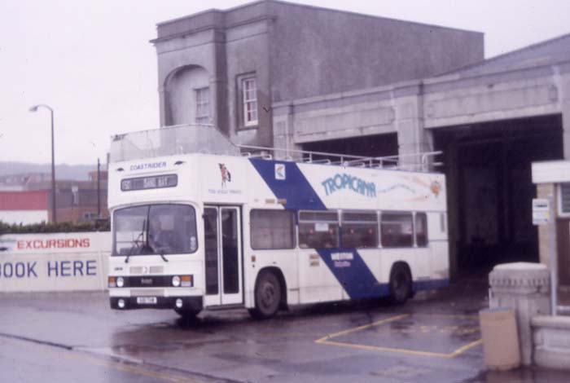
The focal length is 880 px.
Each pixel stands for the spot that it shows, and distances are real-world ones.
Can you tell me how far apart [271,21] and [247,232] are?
14878mm

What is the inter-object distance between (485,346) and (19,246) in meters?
19.3

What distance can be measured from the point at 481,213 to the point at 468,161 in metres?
2.58

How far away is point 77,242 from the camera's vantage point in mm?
27281

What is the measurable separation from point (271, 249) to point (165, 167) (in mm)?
3033

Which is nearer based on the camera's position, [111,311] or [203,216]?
[203,216]

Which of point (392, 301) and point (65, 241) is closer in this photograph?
point (392, 301)

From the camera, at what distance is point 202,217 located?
1716 cm

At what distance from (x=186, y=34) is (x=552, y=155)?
17.1 metres

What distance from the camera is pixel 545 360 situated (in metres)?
12.0

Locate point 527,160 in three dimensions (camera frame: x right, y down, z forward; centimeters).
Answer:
(1138, -144, 4144)

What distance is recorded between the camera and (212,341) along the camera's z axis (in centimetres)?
1559

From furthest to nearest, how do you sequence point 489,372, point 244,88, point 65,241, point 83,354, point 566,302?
point 244,88
point 65,241
point 566,302
point 83,354
point 489,372

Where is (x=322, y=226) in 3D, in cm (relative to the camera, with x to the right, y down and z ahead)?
(85, 80, 2031)

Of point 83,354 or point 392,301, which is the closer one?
point 83,354

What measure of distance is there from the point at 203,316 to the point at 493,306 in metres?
9.08

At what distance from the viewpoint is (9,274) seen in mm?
27828

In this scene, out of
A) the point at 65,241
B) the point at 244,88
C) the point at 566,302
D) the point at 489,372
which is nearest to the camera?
the point at 489,372

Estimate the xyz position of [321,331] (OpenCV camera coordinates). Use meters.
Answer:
(0.69, 2.67, 16.86)

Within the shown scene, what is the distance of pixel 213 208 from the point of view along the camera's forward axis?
1758 centimetres

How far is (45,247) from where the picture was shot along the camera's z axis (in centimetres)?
2761

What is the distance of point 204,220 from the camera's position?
1725cm

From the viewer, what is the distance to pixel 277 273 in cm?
1902
